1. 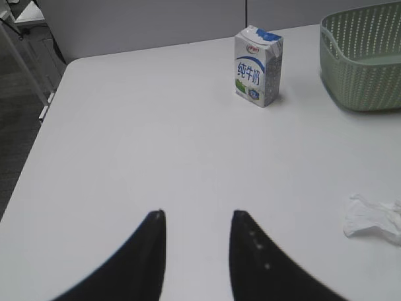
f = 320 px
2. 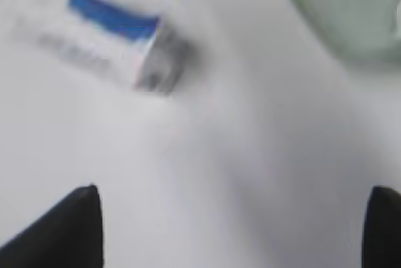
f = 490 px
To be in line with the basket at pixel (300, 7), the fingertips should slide 2 inches right.
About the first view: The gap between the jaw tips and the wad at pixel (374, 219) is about 12 inches.
